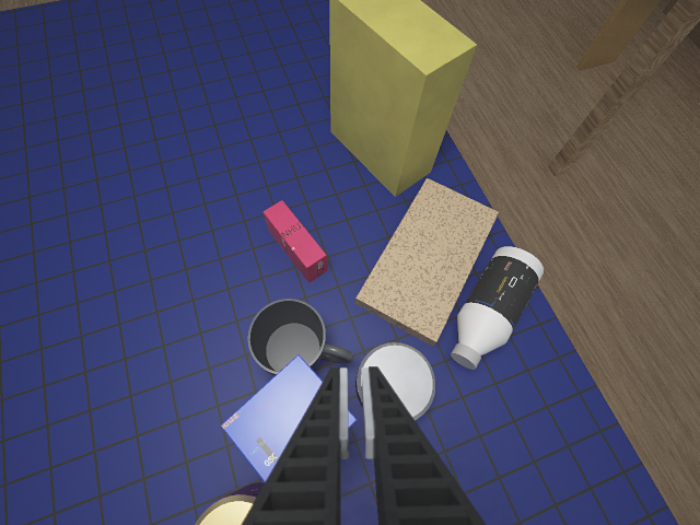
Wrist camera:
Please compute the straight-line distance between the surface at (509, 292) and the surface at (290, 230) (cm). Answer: 26.0
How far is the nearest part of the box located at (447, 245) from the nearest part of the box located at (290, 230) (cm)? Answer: 5.2
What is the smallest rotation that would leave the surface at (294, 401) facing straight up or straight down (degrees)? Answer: 0
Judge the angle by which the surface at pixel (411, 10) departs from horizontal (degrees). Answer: 0
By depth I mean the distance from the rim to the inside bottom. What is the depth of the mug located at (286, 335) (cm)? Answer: 6.8
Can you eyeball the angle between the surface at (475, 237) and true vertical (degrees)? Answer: 90
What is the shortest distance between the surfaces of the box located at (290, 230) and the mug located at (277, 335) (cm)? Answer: 4.6
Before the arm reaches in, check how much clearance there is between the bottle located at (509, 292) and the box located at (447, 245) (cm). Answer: 0.8
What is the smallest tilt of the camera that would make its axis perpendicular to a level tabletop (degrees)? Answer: 24
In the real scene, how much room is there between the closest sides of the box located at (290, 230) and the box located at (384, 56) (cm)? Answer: 14.0
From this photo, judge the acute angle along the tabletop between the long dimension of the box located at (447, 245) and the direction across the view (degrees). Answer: 61
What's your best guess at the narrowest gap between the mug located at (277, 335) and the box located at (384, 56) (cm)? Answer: 21.0
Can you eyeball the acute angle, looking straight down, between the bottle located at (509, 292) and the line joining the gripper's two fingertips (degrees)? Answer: 54
